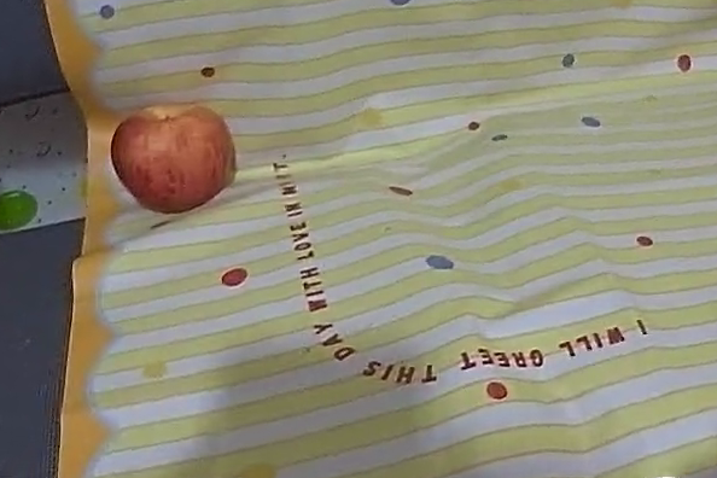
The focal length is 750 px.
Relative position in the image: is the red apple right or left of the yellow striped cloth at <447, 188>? Left.
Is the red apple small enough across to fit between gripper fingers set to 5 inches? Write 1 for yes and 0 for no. 1
